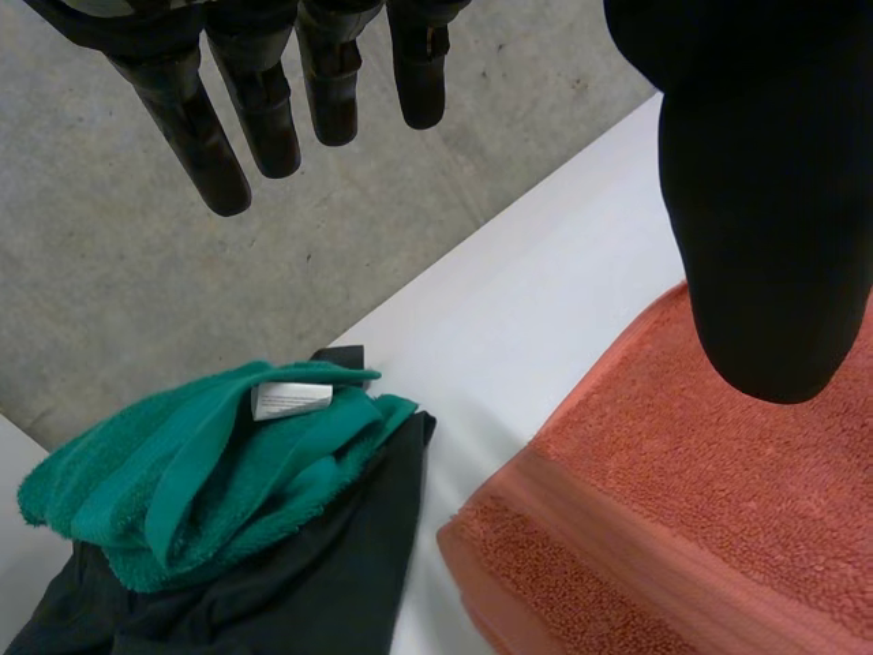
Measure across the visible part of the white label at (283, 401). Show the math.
Actual span ≈ 4.9 cm
Edge pixels: (251, 401), (330, 401)
Span in pixels = 330 − 251 = 79 px
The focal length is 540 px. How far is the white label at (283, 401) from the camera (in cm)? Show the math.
Distance = focal length × actual span ÷ span in pixels = 540 × 4.9 ÷ 79 = 33.5 cm
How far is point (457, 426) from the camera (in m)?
0.350
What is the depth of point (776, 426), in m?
0.222
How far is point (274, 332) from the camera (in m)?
0.649
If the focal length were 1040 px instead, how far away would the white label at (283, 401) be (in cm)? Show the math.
Distance = focal length × actual span ÷ span in pixels = 1040 × 4.9 ÷ 79 = 64.5 cm
